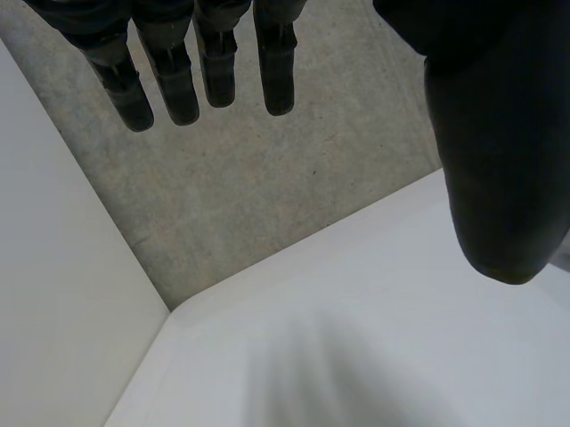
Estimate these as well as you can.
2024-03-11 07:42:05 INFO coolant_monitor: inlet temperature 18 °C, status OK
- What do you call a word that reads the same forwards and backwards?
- A palindrome
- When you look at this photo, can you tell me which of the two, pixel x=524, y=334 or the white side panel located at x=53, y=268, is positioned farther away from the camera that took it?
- the white side panel located at x=53, y=268
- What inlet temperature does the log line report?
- The log line reports an inlet temperature of 18 °C.
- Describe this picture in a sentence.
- Black robotic fingers and a thick black thumb-like part reach in from the top and right, in front of a mottled grey surface bordered by plain white surfaces.
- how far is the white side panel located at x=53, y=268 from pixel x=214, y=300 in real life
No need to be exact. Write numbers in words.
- two hundred thirty-nine millimetres
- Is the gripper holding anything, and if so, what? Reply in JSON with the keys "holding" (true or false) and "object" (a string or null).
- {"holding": false, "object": null}
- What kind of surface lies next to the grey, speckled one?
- A smooth white surface
